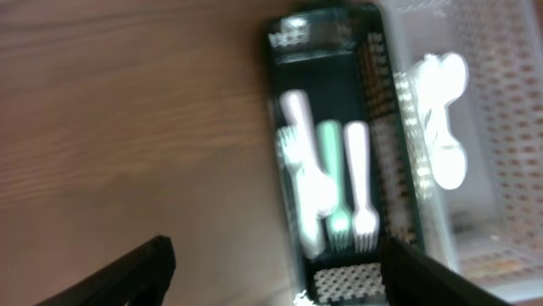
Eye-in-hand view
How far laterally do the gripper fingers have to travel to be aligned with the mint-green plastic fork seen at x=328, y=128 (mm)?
Right by 70 millimeters.
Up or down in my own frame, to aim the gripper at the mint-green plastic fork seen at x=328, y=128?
Down.
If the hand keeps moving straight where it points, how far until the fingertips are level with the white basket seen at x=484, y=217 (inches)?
Approx. 7.9 inches.
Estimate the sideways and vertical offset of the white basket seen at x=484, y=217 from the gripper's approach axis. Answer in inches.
Right by 10.4 inches, down by 5.8 inches.
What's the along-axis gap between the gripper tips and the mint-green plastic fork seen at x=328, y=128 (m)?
Approx. 0.252 meters.
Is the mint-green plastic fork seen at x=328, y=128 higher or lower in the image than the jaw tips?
Higher.
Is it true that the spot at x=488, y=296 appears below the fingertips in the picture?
Yes.
